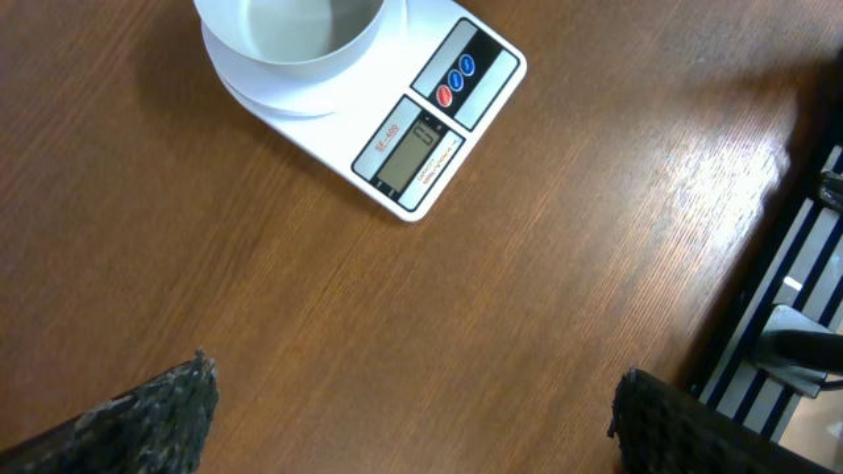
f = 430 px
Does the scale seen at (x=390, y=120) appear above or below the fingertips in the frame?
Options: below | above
above
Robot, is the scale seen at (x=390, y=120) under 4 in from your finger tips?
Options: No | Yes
No
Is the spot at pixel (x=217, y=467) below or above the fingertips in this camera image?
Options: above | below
below
